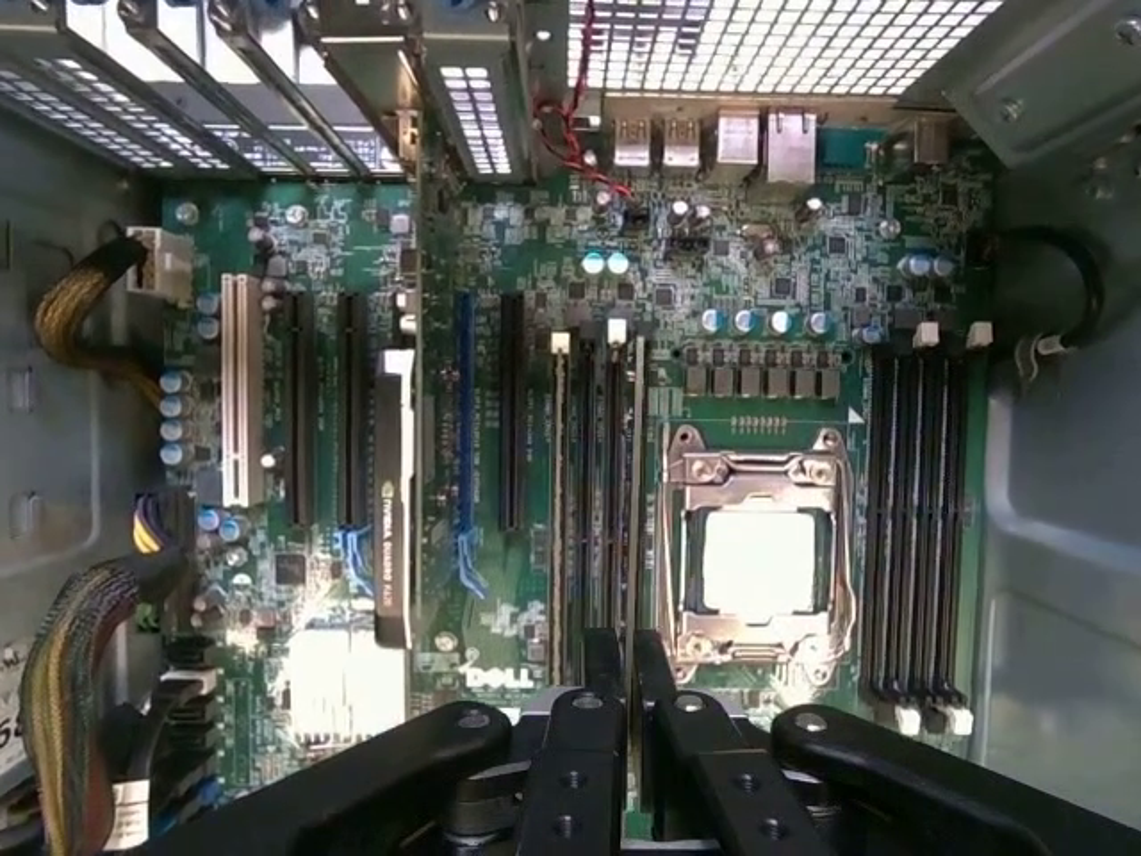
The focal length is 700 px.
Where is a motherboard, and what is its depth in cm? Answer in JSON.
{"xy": [482, 423], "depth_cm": 27.3}
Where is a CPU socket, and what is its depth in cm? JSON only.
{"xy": [755, 551], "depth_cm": 27.0}
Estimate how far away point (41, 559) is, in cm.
21.8
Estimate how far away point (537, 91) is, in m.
0.222
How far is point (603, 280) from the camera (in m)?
0.270
